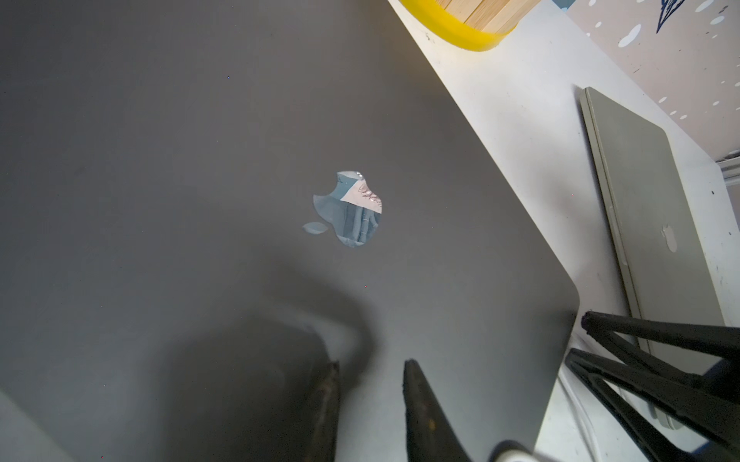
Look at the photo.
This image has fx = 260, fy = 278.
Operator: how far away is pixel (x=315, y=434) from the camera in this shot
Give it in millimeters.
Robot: 64
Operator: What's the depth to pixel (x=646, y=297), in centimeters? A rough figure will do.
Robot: 23
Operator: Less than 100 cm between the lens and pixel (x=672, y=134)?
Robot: yes
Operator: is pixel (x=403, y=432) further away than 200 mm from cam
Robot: no
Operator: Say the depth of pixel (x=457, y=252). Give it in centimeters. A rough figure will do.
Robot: 14
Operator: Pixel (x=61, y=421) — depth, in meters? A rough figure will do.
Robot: 0.07
